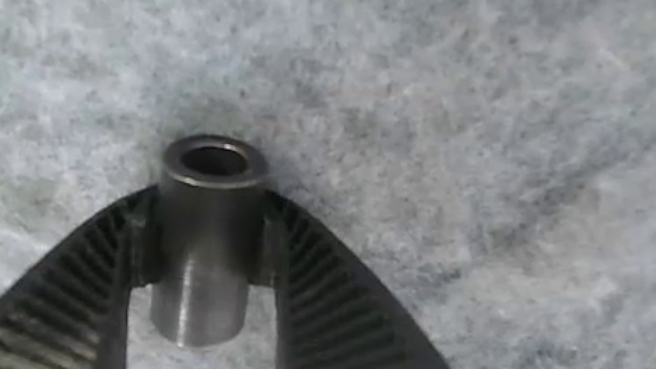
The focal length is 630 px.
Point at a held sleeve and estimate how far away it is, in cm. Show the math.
Location: (206, 253)
Edges: (209, 136), (209, 345)
Apparent size = 345 - 136 = 209 px
Real size ≈ 3.8 cm
Depth = focal length · real size / apparent size = 630 · 3.8 / 209 = 11.5 cm
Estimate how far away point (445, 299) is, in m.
0.13
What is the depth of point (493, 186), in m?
0.12
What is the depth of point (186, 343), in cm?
11.3
